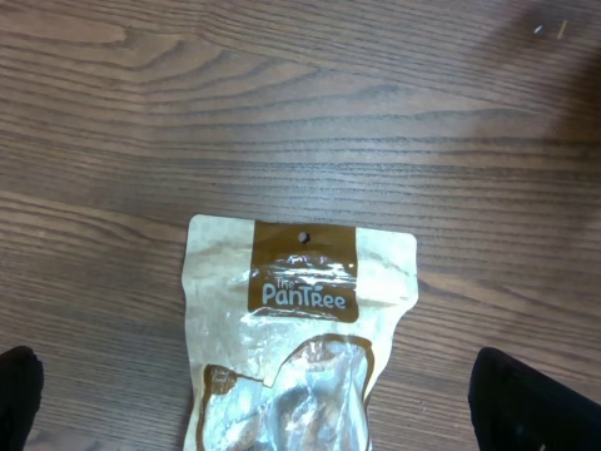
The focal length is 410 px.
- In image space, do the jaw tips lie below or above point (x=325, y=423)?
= above
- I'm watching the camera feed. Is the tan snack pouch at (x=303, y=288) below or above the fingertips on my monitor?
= above
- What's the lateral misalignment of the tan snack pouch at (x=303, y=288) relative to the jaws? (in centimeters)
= 3.4 right
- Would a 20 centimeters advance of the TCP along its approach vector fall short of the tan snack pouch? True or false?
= false
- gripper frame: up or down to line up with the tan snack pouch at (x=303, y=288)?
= down
